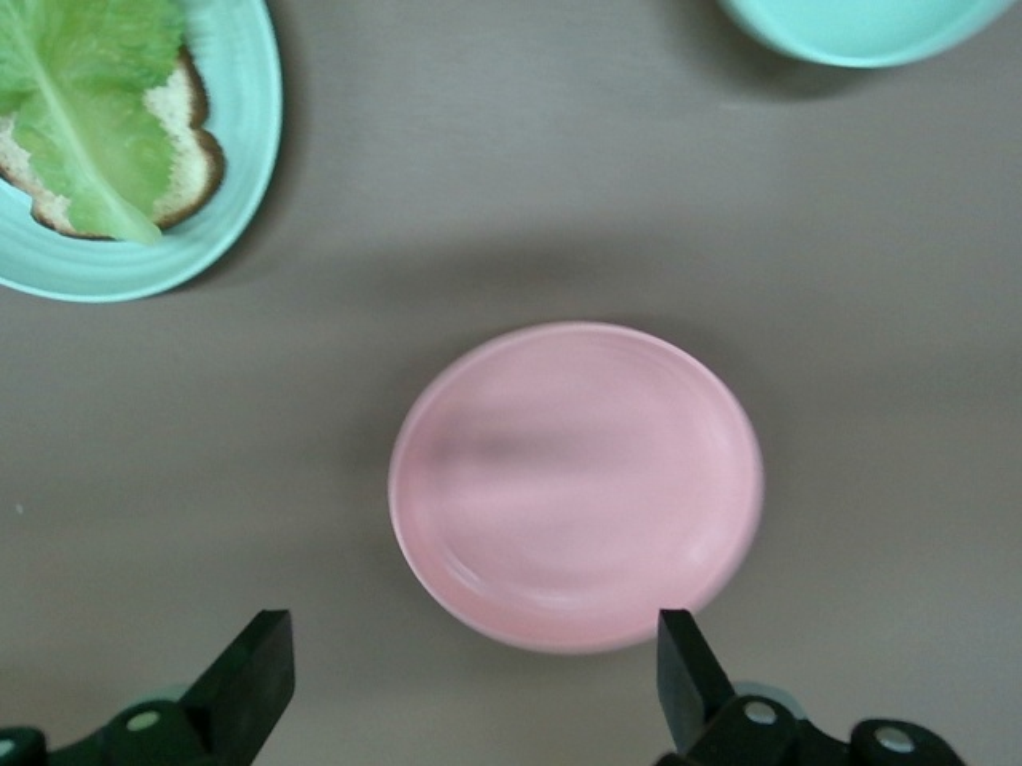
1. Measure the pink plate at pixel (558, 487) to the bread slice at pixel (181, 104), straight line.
I'd say 26.4 cm.
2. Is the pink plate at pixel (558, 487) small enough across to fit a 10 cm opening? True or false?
False.
